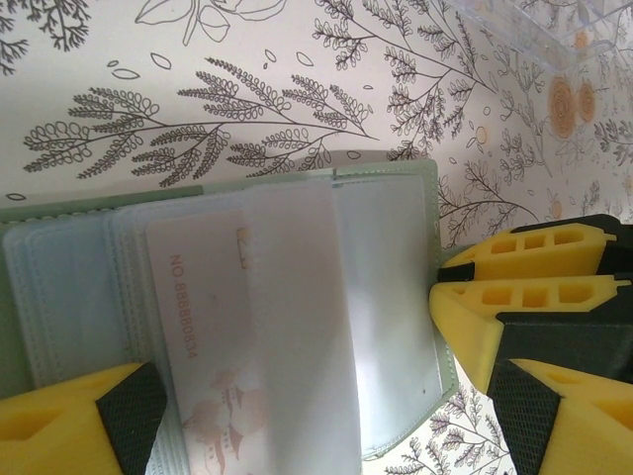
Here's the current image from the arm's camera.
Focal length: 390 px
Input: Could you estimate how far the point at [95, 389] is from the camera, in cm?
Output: About 7.6 cm from the camera.
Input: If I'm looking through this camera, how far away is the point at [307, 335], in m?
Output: About 0.118 m.
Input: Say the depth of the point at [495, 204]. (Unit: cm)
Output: Depth: 20.1 cm.
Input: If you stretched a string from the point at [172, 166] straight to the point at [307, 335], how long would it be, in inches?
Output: Somewhere around 2.5 in.
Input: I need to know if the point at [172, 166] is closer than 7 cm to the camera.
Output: no
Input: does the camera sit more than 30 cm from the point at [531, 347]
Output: no
